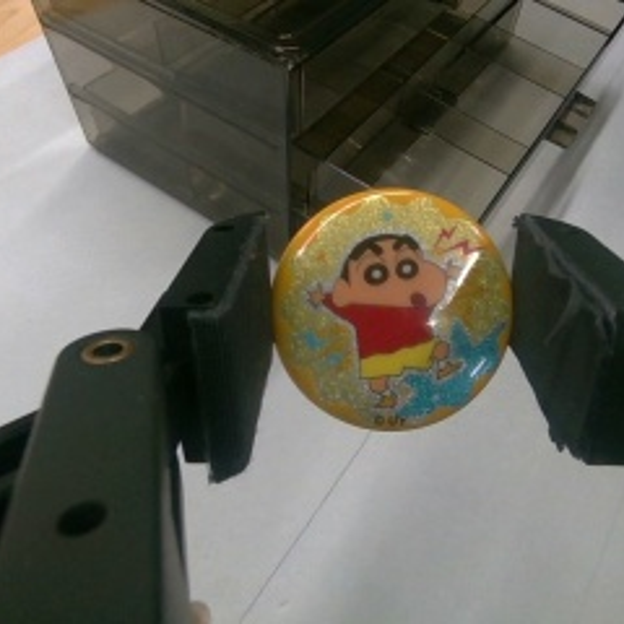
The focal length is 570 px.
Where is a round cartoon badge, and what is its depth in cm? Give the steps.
Pixel: (393, 279)
Opposite edges: (274, 309), (510, 309)
Apparent size = 510 − 274 = 236 px
Real size ≈ 4.0 cm
Depth = focal length × real size ÷ apparent size = 570 × 4.0 ÷ 236 = 9.7 cm
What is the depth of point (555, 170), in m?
0.310
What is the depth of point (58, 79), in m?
0.321
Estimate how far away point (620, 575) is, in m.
0.196
